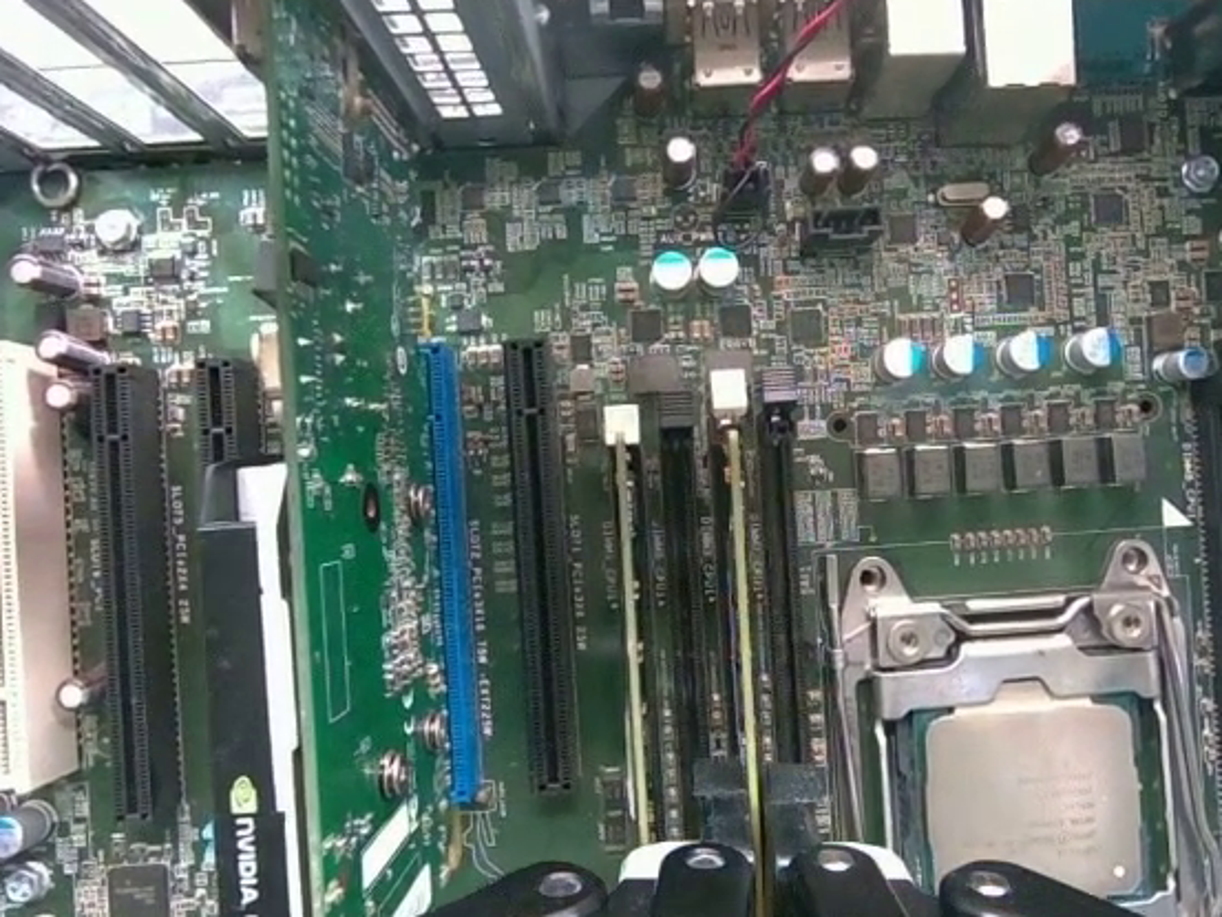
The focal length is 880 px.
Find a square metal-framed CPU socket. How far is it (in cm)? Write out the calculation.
Pixel: (1033, 787)
Opposite edges: (848, 755), (1194, 734)
Size in pixels = sqrt((1194 - 848)**2 + (755 - 734)**2) = 347 px
Physical size ~ 7.3 cm
Depth = focal length * physical size / size in pixels = 880 * 7.3 / 347 = 18.5 cm
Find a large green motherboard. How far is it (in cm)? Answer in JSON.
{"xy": [350, 584], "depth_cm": 12.4}
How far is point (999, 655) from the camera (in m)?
0.18
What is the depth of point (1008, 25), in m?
0.16
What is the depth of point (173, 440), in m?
0.18
